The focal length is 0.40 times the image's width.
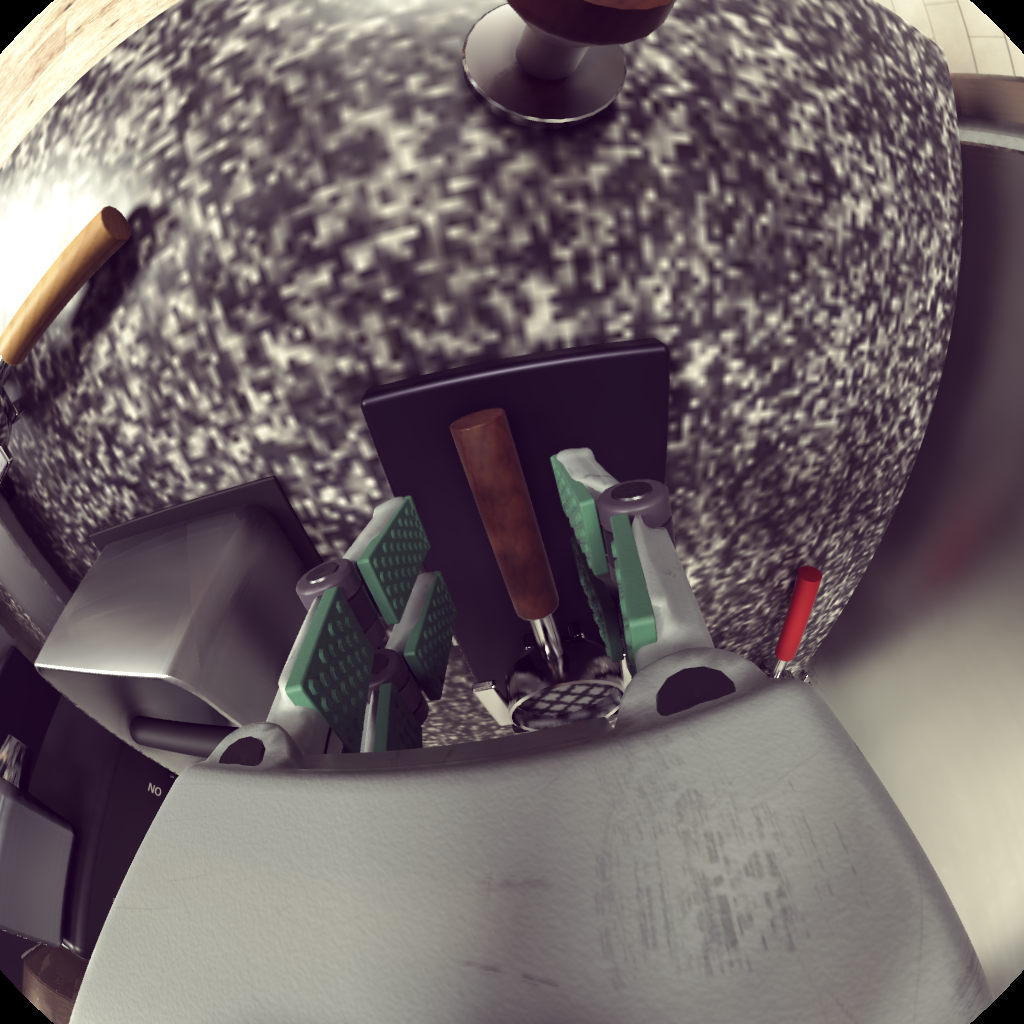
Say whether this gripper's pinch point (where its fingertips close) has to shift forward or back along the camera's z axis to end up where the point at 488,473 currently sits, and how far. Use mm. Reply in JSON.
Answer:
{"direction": "forward", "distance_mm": 23}

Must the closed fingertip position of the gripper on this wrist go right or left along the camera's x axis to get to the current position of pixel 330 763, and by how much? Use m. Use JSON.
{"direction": "left", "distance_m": 0.019}

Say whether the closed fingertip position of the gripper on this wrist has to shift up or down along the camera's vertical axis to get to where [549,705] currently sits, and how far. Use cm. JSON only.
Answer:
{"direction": "down", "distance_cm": 10.1}

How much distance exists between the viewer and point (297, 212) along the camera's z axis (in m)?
0.114

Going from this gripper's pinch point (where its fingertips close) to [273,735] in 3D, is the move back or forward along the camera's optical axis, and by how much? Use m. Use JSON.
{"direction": "back", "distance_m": 0.084}

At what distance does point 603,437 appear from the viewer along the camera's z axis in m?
0.174

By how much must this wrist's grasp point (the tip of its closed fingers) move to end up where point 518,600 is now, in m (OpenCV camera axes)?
(0.007, 0.023, 0.054)

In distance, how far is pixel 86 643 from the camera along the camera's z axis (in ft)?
0.387

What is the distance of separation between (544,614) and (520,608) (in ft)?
0.037

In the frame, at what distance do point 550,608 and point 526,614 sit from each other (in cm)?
1.1

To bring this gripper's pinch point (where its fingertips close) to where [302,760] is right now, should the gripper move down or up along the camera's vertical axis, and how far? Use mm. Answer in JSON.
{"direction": "down", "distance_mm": 16}

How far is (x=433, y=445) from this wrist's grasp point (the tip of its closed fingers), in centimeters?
6.7

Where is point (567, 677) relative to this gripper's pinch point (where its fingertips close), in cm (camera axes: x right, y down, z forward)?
(3.2, 6.7, 6.8)

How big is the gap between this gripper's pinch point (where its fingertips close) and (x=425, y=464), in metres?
0.068

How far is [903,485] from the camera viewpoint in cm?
23.7

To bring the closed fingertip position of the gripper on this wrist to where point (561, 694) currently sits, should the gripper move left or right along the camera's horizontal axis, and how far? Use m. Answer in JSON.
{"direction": "right", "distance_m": 0.032}

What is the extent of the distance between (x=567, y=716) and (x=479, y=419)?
194 millimetres

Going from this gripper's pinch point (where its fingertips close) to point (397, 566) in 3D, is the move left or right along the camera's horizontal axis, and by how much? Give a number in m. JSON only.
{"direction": "left", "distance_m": 0.028}

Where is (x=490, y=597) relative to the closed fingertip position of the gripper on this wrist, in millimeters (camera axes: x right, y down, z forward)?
(-8, 32, 102)

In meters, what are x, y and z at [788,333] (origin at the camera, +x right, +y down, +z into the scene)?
(0.138, -0.089, 0.161)
